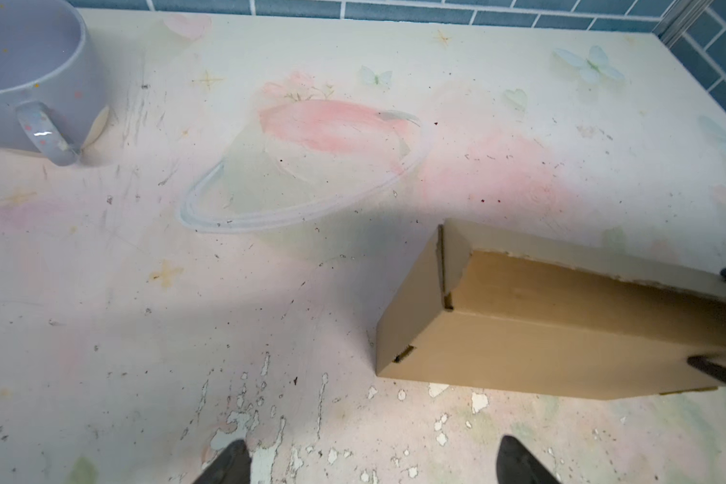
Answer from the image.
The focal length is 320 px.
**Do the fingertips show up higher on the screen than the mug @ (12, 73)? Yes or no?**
no

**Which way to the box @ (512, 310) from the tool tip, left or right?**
right

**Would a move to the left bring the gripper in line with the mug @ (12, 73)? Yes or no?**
yes

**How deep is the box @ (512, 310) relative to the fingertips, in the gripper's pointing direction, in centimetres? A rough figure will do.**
5 centimetres

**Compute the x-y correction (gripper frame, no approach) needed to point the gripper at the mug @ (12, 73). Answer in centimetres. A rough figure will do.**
left by 31 centimetres / up by 10 centimetres

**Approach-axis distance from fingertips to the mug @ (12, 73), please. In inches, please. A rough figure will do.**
11 inches

